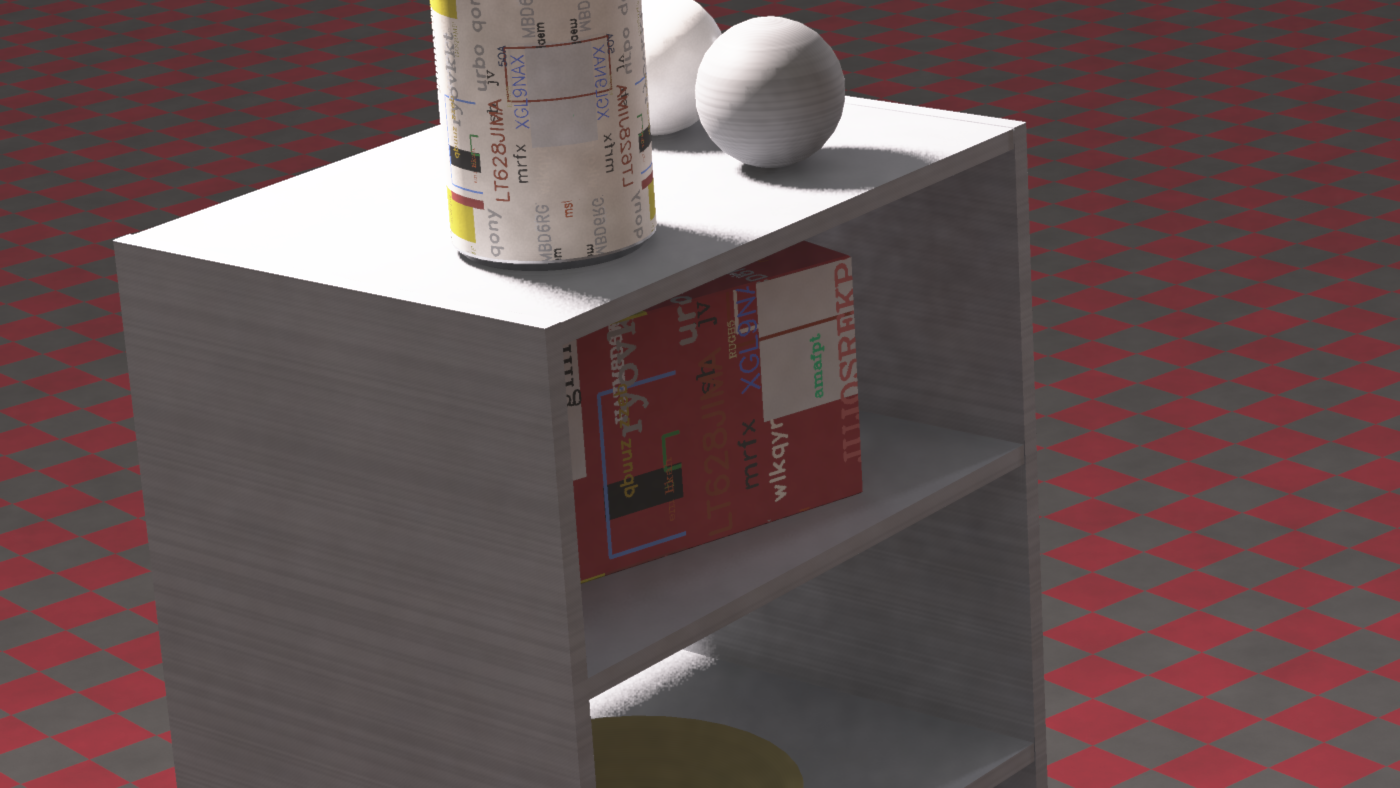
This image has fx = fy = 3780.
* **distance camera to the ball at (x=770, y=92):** 1.4 meters.
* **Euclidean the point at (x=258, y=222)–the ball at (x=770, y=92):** 0.2 meters.
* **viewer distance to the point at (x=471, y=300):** 1.3 meters.
